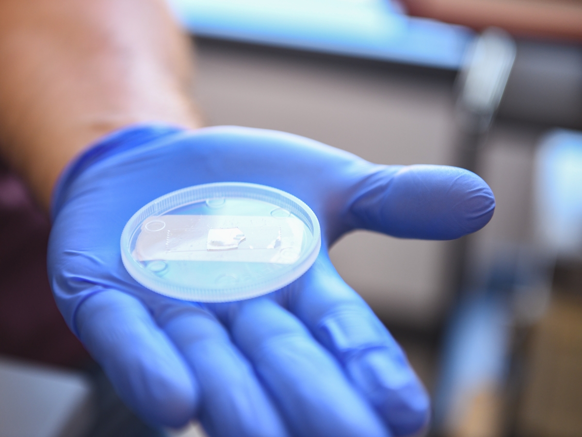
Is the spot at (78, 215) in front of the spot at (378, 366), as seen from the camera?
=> No
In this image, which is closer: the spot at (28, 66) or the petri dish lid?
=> petri dish lid
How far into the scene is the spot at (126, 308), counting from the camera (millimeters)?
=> 333
